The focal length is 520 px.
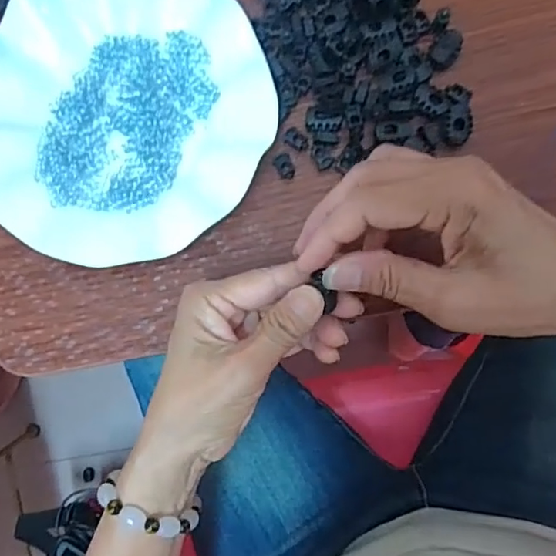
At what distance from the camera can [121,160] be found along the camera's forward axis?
0.323 metres

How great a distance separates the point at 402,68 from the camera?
32.4 cm

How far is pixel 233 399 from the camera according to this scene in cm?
24.5

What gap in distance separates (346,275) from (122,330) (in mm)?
147

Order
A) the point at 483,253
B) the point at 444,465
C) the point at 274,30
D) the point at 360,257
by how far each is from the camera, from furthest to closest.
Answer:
1. the point at 444,465
2. the point at 274,30
3. the point at 360,257
4. the point at 483,253

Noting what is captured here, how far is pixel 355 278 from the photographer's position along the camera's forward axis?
0.251 m

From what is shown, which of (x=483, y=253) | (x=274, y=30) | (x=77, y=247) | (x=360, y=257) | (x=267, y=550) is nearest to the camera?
(x=483, y=253)

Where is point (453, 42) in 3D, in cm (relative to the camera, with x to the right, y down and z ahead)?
(10.3, -13.9, 33.0)

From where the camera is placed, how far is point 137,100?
32.8cm

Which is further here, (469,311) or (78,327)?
(78,327)

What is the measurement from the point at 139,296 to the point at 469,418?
30.2cm

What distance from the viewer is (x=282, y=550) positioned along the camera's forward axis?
0.395 metres

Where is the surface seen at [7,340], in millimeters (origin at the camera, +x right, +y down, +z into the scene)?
(-172, 40, 318)

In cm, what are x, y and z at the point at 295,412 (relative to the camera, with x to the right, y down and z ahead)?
(1.5, 11.8, 44.9)

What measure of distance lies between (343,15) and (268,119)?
3.27 inches

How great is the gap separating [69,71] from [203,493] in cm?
31.6

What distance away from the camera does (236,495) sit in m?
0.404

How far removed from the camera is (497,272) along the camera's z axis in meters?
0.225

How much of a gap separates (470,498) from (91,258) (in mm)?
353

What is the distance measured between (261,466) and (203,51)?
0.307 m

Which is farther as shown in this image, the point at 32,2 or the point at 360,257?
the point at 32,2

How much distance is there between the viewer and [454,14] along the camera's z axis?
33.9 centimetres

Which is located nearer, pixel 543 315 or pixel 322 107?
pixel 543 315
